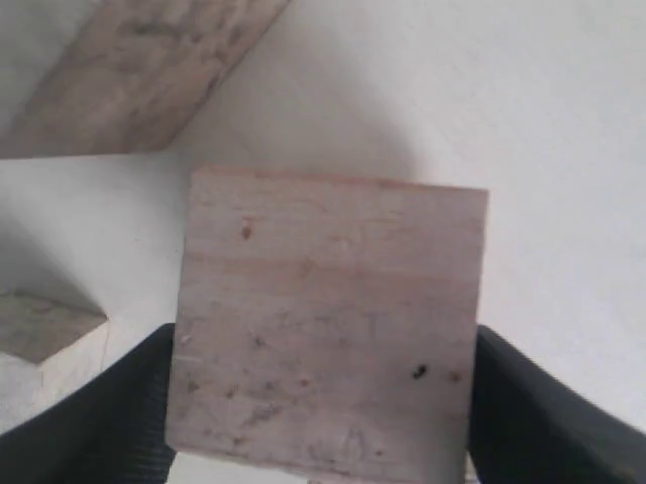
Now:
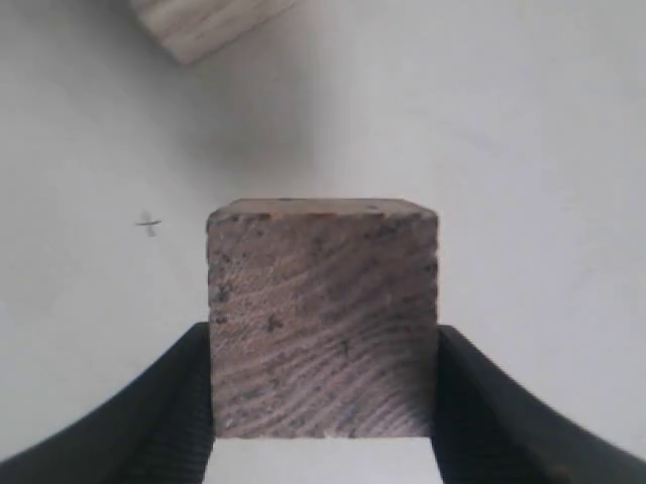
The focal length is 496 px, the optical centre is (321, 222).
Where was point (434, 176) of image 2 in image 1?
[605, 303]
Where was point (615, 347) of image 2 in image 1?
out of view
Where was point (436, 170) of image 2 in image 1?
[605, 296]
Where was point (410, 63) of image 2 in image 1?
[543, 190]
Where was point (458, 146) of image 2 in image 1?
[627, 264]
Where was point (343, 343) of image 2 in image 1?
moved
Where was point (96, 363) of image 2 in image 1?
out of view
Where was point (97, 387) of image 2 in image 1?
out of view
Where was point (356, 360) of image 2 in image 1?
moved
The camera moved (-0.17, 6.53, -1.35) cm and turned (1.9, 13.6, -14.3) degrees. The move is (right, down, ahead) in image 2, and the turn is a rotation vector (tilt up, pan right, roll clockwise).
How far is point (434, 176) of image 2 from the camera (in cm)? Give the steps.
Match in image 1: (605, 303)
Lens distortion: small
With the camera's turn undone = (605, 303) rotated by (-1.9, -13.6, 14.3) degrees = (440, 360)
Disparity in y = 360 - 176 = 184 px
Pixels from centre = 360 - 222 = 138 px
Depth = (focal length × move down - pixels from centre × move ahead) / disparity = (496 × 6.53 - 138 × (-1.35)) / 184 = (3238.88 - (-186.3)) / 184 = 3425.18 / 184 = 18.6 cm
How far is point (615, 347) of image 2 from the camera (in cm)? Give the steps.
Match in image 1: out of view, so can't triangulate
Estimated depth ≈ 20.9 cm
